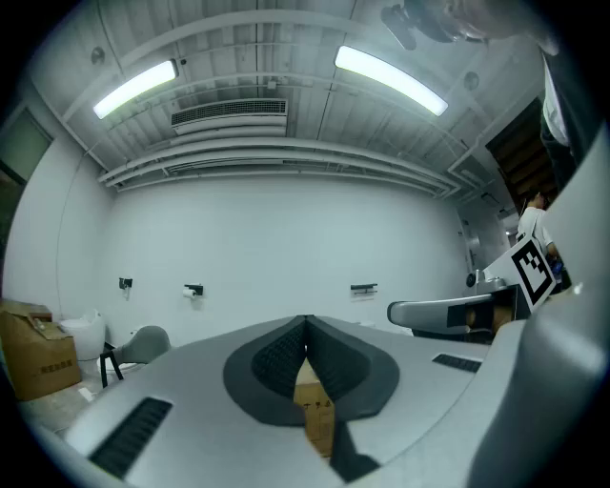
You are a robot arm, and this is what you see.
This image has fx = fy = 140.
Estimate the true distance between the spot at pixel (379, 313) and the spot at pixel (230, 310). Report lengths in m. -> 1.57 m
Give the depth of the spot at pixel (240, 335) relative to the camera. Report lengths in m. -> 0.08 m
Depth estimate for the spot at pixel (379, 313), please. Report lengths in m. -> 1.41 m
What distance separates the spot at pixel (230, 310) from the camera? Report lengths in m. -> 1.25 m
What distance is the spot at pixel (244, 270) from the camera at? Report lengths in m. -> 1.37 m
